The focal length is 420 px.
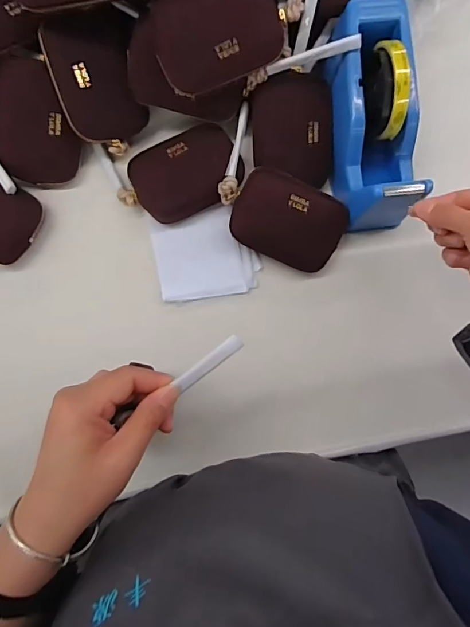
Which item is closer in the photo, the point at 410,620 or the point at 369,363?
the point at 410,620

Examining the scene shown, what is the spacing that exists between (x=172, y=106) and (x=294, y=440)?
0.386 metres

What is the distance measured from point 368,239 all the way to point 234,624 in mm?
382

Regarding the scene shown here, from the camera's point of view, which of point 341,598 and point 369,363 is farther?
point 369,363

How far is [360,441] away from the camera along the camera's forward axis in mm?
471

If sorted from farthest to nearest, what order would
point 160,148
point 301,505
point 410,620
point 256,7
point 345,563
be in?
point 160,148, point 256,7, point 301,505, point 345,563, point 410,620

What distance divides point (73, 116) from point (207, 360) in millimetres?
301

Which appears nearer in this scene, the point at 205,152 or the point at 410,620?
the point at 410,620

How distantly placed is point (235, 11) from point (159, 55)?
80mm

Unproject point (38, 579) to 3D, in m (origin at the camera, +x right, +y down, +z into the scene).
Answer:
(-0.130, 0.175, 0.276)

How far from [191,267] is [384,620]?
34.3 cm

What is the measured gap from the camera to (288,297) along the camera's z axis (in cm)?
48.1

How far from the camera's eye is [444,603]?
0.711 ft

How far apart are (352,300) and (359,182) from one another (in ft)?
0.427

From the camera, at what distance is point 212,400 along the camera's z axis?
0.480 m

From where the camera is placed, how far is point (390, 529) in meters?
0.269

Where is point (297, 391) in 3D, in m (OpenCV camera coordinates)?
(0.073, 0.090, 0.487)

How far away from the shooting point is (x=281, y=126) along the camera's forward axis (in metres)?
0.448

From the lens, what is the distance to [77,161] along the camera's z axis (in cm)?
45.5

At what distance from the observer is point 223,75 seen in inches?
16.41

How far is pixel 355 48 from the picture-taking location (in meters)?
0.391

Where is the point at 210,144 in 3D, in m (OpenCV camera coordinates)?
(-0.026, -0.180, 0.444)

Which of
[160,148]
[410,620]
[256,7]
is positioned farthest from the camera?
[160,148]
